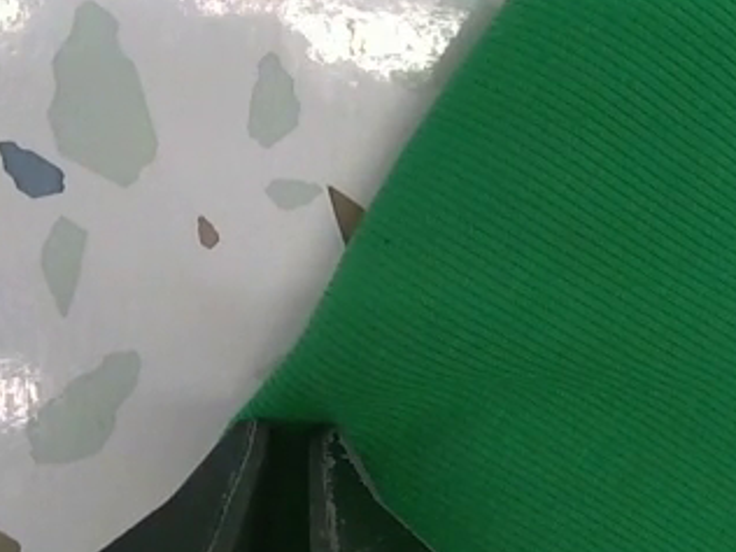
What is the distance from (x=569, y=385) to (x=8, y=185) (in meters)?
0.092

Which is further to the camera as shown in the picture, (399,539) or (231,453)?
(231,453)

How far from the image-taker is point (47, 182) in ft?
0.456

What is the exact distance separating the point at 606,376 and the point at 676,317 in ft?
0.045

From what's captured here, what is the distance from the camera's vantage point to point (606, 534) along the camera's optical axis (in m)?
0.146

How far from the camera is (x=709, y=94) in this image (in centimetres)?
13.6

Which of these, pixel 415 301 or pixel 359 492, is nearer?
pixel 359 492

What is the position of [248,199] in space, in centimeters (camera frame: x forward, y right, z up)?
(14.5, -1.9, 1.2)

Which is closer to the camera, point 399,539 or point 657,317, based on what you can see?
point 399,539

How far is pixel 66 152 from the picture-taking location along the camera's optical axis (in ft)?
0.455

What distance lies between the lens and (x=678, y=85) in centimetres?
13.5

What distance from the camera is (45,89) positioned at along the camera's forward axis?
13.6cm

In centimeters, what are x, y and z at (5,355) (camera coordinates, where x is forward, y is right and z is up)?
(14.3, -5.8, -1.3)

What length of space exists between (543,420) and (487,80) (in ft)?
0.173

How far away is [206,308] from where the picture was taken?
0.147 m

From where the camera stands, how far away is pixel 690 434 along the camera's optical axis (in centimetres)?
14.5

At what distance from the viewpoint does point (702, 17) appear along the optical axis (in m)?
0.135

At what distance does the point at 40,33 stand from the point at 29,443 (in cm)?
6.5

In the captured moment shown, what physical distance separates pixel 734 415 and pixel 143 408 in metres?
0.095

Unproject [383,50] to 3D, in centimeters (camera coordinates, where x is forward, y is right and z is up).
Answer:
(14.4, 0.2, 3.5)

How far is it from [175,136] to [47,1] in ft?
0.089
